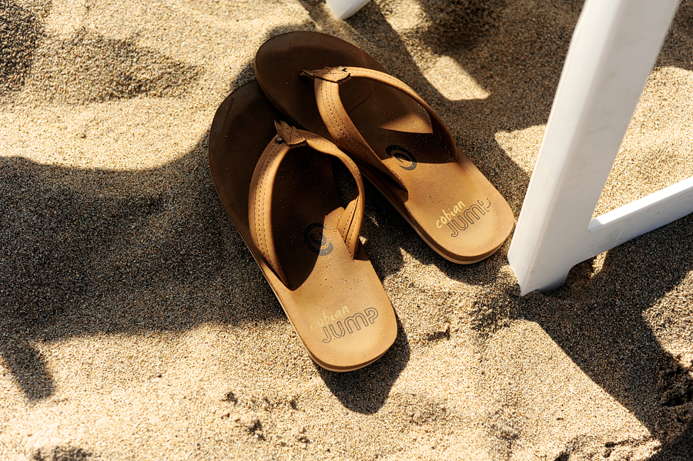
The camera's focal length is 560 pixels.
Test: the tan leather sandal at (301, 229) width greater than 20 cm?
no
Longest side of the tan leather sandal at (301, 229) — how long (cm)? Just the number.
26.0
